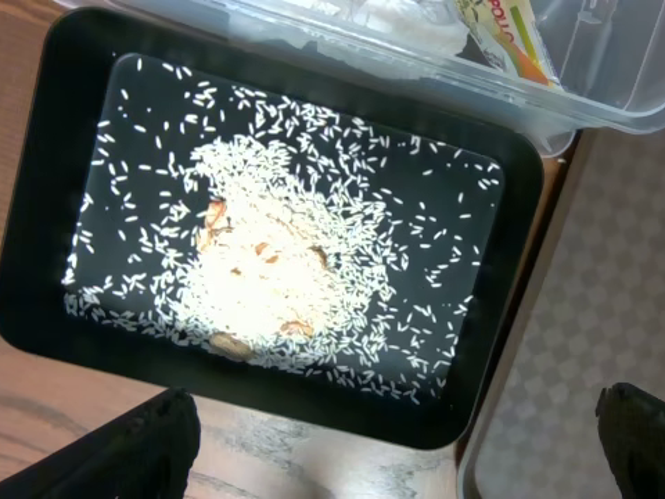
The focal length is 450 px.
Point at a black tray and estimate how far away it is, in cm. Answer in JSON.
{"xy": [94, 35], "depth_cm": 24.3}
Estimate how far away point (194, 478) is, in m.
0.299
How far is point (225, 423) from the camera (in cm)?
29.6
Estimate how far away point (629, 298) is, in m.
0.296
